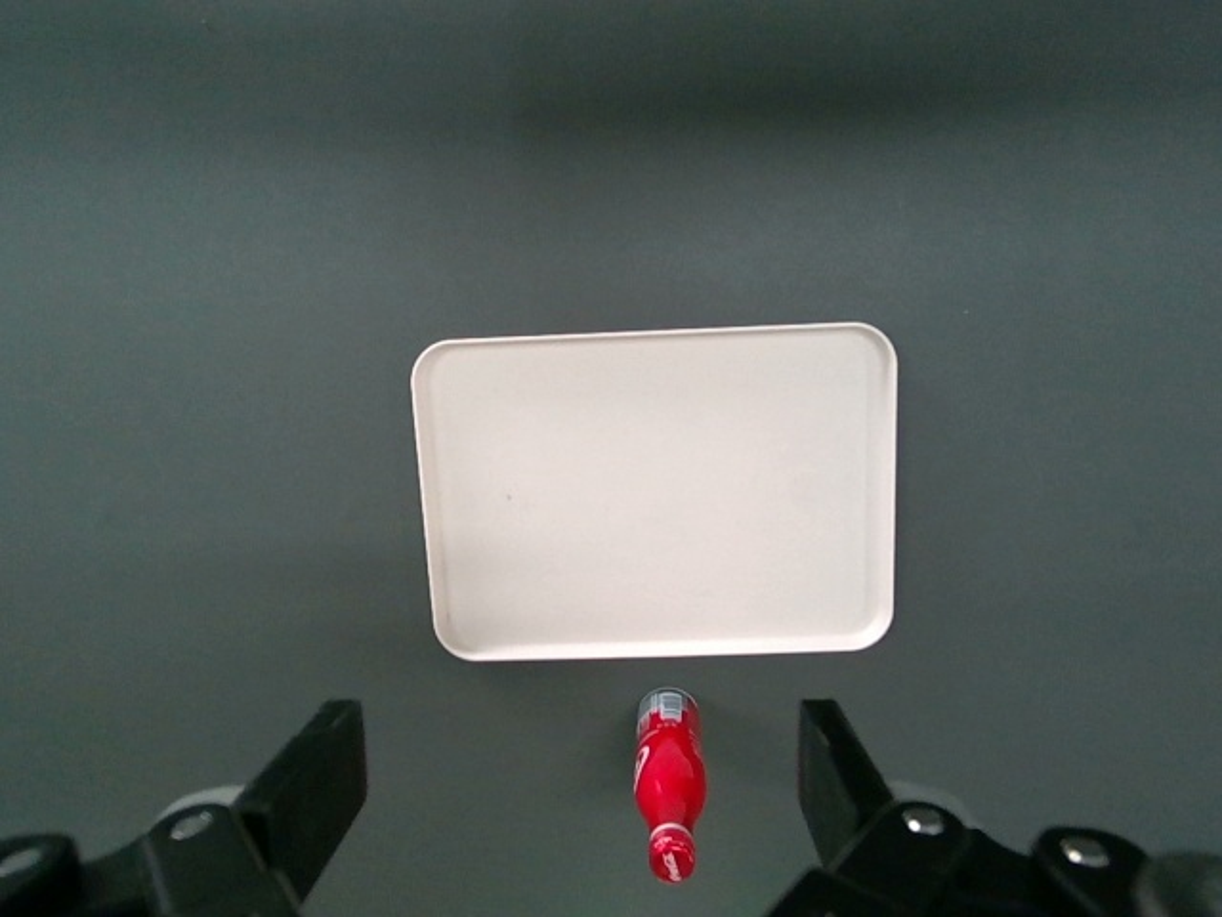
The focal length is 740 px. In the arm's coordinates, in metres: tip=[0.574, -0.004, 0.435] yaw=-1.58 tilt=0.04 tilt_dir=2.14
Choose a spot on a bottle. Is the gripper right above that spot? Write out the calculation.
Bottle: at (669, 784)
Spot straight below the gripper: (629, 442)
Error right in the image ~ 0.025 m
Error up in the image ~ -0.222 m
Image right, in the arm's axes = (cos(yaw), sin(yaw)) = (cos(-1.58), sin(-1.58)) = (-0.009, -1.000)
Image up, in the arm's axes = (-sin(yaw), cos(yaw)) = (1.000, -0.009)
Move = error right * image right + error up * image up = 0.025 * (-0.009, -1.000) + (-0.222) * (1.000, -0.009) = (-0.222, -0.023) m
Goal = tip + move = (0.574, -0.004) + (-0.222, -0.023) = (0.352, -0.027) m
Length of the move = sqrt((-0.222)**2 + (-0.023)**2) = 0.223 m
Lined up (within 0.02 m)? 0.223 >= 0.02, so no
